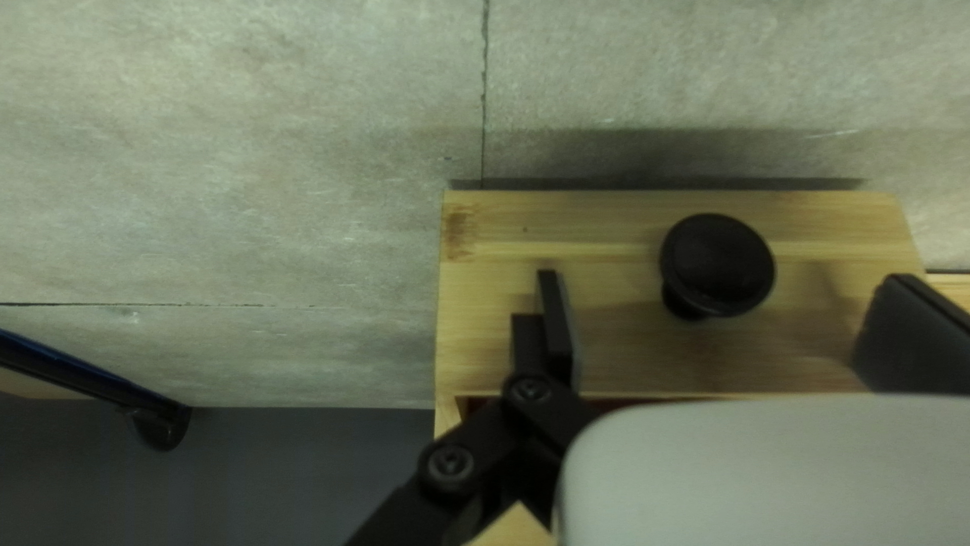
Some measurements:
Taking depth into account, the black knob located at 716,264 and the wooden panel located at 605,237 are 3.4 cm apart.
The depth of the wooden panel located at 605,237 is 17.4 cm.
The breadth of the black knob located at 716,264 is about 3.2 cm.
From the lens, the black knob located at 716,264 is about 15.8 cm away.
